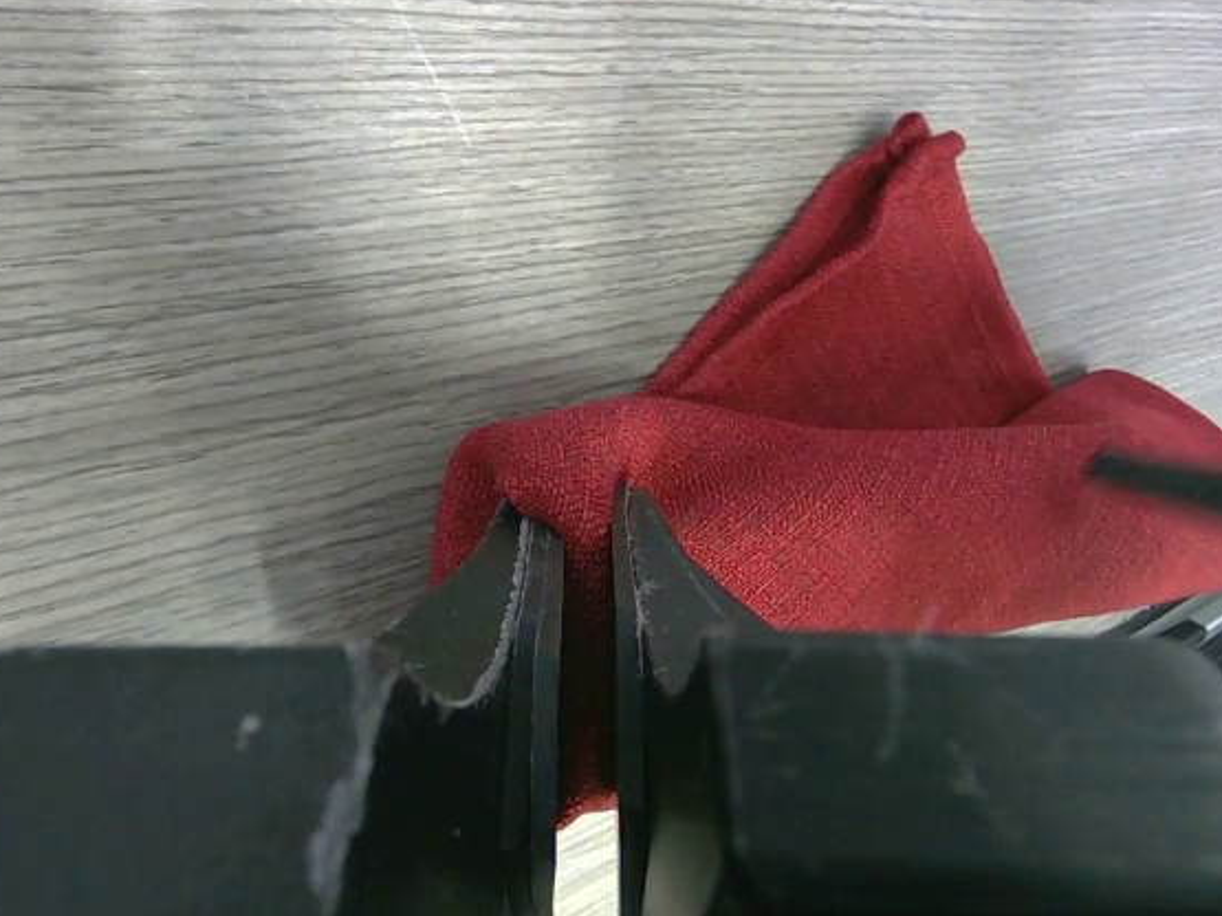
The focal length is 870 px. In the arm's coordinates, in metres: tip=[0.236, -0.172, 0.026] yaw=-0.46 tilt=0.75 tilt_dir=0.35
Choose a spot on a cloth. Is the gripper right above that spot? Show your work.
Cloth: at (857, 445)
Going straight down, the gripper lands at: (536, 467)
Gap right in the picture ≈ 0.063 m
Gap up in the picture ≈ -0.002 m
Picture right, in the arm's axes = (cos(yaw), sin(yaw)) = (cos(-0.46), sin(-0.46)) = (0.896, -0.444)
Picture up, in the arm's axes = (-sin(yaw), cos(yaw)) = (0.444, 0.896)
Move = gap right × picture right + gap up × picture up = 0.063 × (0.896, -0.444) + (-0.002) × (0.444, 0.896) = (0.056, -0.030) m
Goal = tip + move = (0.236, -0.172) + (0.056, -0.030) = (0.292, -0.202) m
Length of the move = √(0.056² + (-0.030)²) = 0.064 m
Lined up (within 0.02 m)? 0.064 ≥ 0.02, so no
